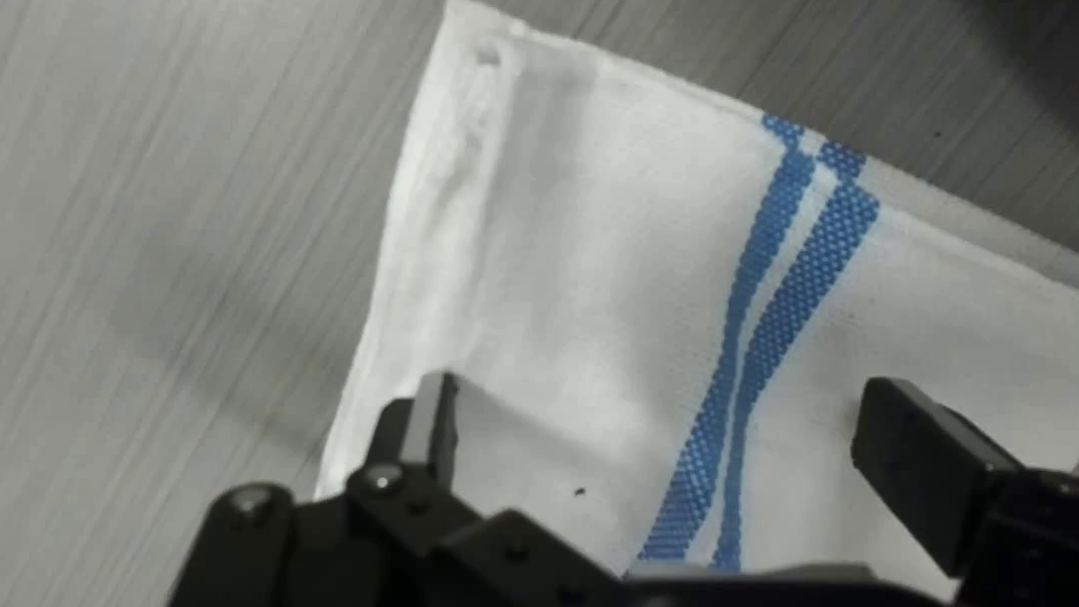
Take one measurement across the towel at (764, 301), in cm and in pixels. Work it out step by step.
Actual size ~ 10.2 cm
Edges: (696, 564), (809, 130)
Size in pixels = sqrt((809 - 696)**2 + (564 - 130)**2) = 448 px
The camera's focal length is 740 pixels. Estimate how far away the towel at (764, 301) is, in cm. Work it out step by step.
Depth = focal length * actual size / size in pixels = 740 * 10.2 / 448 = 16.8 cm
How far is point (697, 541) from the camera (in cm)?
17.6
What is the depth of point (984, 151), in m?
0.161
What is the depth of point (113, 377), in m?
0.180
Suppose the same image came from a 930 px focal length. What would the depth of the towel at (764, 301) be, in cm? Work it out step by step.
Depth = focal length * actual size / size in pixels = 930 * 10.2 / 448 = 21.2 cm
